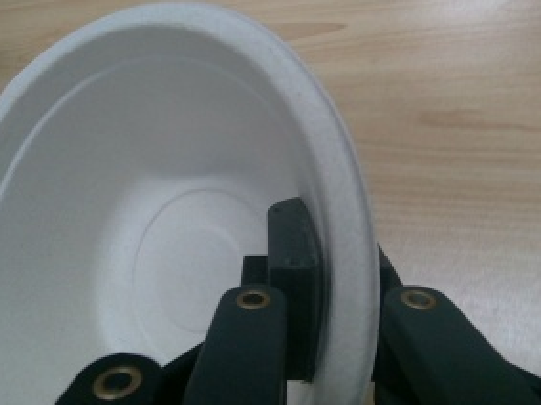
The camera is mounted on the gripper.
direct distance the surface at (x=71, y=25)–the surface at (x=396, y=243) = 9.4 inches.
real distance the surface at (x=520, y=249) to the surface at (x=497, y=302) = 0.7 inches.
the surface at (x=520, y=249) camera range = 4.8 inches.
lens-to-surface at (x=39, y=157) distance = 6.7 inches.
